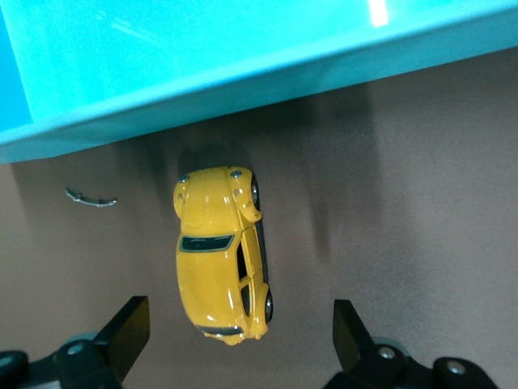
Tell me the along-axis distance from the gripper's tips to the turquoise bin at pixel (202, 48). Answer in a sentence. The forward distance from the fingertips along the approach axis to the turquoise bin is 3.0 cm.
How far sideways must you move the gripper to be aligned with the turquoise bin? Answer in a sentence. Measured sideways from the fingers, the position of the turquoise bin is 2.4 cm left.
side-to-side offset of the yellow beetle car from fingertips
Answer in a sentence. The side-to-side move that centers the gripper on the yellow beetle car is 1.0 cm left.
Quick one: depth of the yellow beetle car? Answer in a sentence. The yellow beetle car lies at roughly 16.0 cm from the camera.
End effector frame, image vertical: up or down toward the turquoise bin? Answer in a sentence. For pointing at the turquoise bin, the required shift in the wrist image is up.
